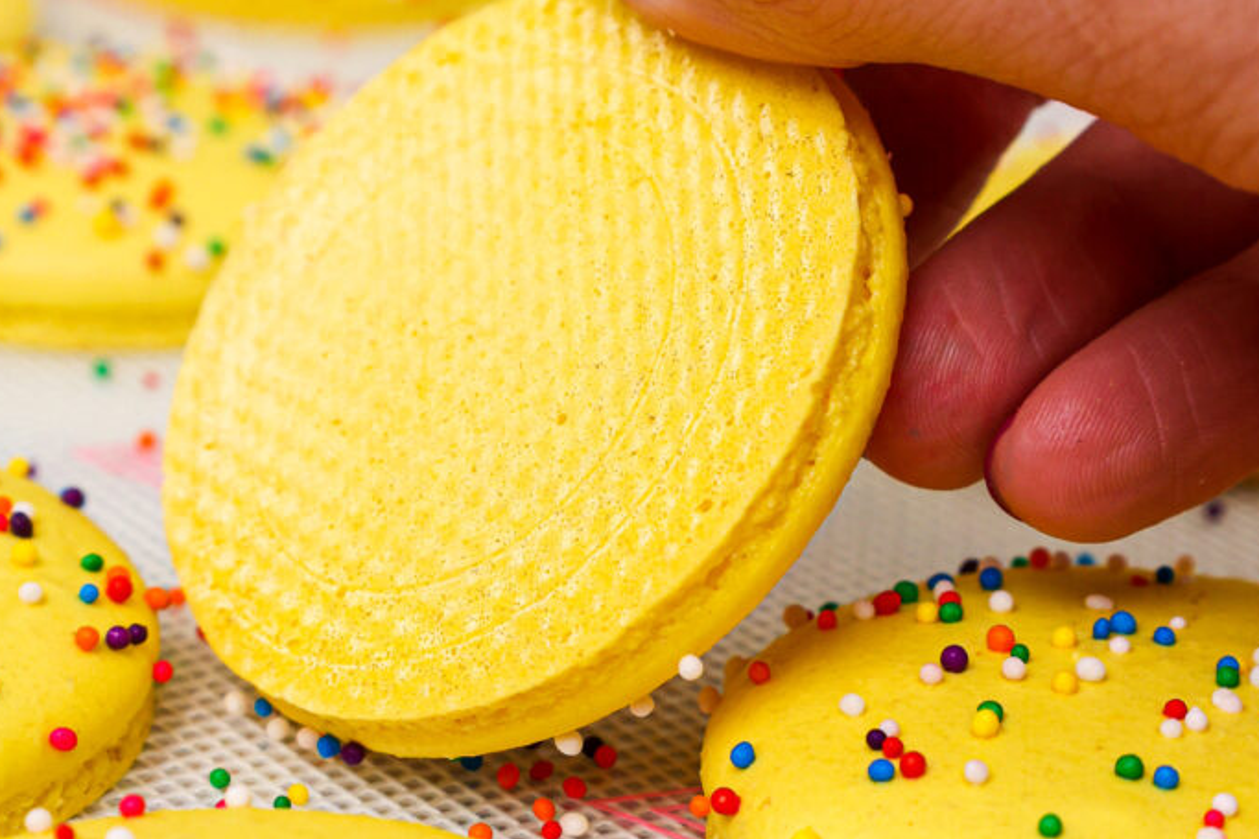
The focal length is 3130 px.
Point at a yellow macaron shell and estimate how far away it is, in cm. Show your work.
Location: (533, 375)
Edge pixels: (257, 681), (806, 74)
Size in pixels = √((806 - 257)² + (681 - 74)²) = 818 px
True size ≈ 4.7 cm
Depth = focal length × true size / size in pixels = 3130 × 4.7 / 818 = 18.0 cm
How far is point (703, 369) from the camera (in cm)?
17.5
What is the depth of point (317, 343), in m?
0.188
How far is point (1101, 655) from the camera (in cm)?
18.6
